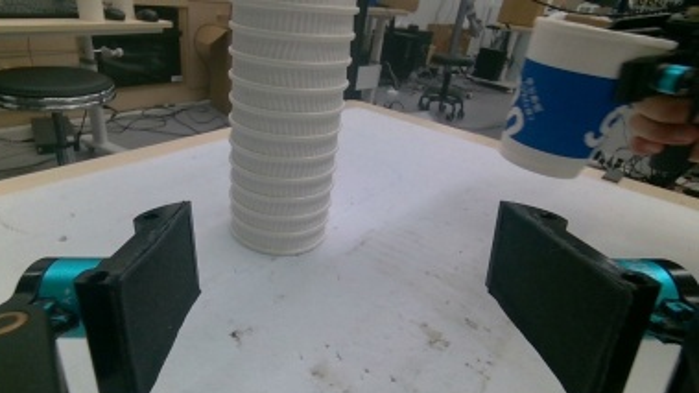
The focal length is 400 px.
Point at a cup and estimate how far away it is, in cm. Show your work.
Pixel: (565, 113)
Edges: (563, 178), (606, 29)
Apparent span = √((606 − 563)² + (178 − 29)²) = 155 px
Physical span ≈ 9.3 cm
Depth = focal length × physical span / apparent span = 400 × 9.3 / 155 = 24.0 cm
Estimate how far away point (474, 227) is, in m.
0.361
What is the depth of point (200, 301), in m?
0.246
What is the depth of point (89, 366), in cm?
19.9
